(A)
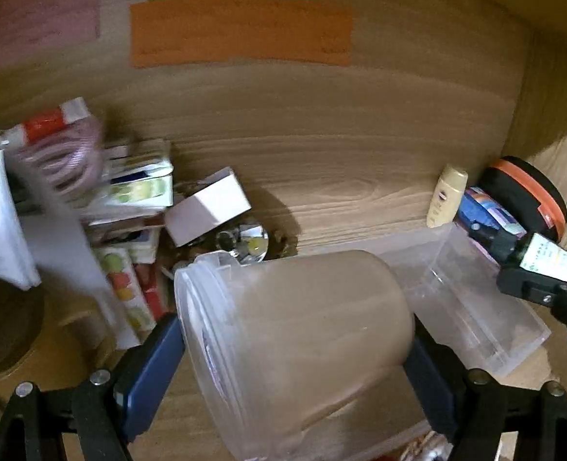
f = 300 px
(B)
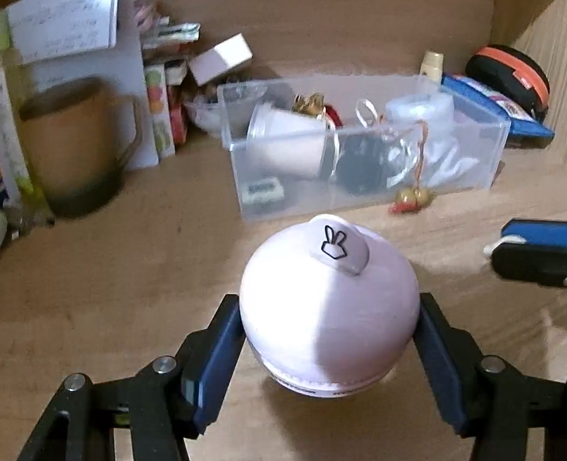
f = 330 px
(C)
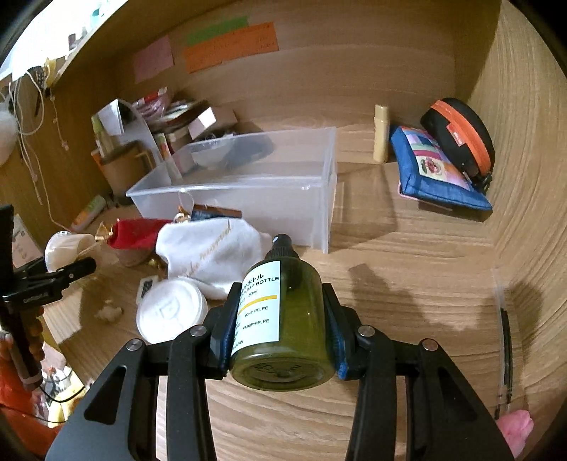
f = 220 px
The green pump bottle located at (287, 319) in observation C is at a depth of 7.4 cm.
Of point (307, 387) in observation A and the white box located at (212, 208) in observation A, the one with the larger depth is the white box located at (212, 208) in observation A.
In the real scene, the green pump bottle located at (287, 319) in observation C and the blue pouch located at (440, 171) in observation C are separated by 24.3 cm, point to point.
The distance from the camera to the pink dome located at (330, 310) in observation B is 8.7 cm.
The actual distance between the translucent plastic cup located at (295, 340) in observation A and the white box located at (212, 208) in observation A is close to 17.7 cm.
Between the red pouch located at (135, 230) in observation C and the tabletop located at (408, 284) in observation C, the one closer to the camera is the tabletop.
